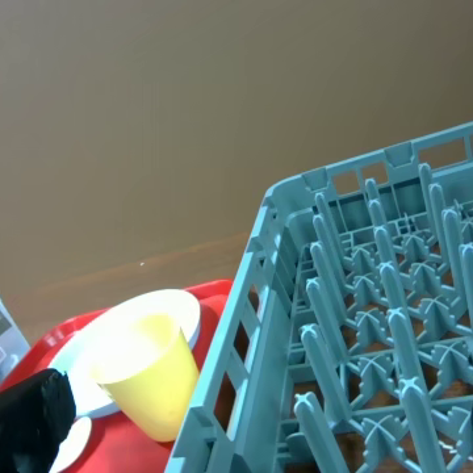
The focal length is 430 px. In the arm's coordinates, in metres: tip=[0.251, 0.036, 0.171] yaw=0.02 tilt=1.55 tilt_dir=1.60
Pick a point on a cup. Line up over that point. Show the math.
Cup: at (125, 355)
Going straight down, the gripper lands: below the image
Error right in the image ≈ -0.169 m
Error up in the image ≈ 0.199 m
Image right, in the arm's axes = (cos(yaw), sin(yaw)) = (cos(0.02), sin(0.02)) = (1.000, 0.020)
Image up, in the arm's axes = (-sin(yaw), cos(yaw)) = (-0.020, 1.000)
Move = error right × image right + error up × image up = -0.169 × (1.000, 0.020) + 0.199 × (-0.020, 1.000) = (-0.173, 0.196) m
Goal = tip + move = (0.251, 0.036) + (-0.173, 0.196) = (0.078, 0.232) m
Distance to move = √((-0.173)² + 0.196²) = 0.261 m
Lined up already (within 0.02 m)? 0.261 ≥ 0.02, so no
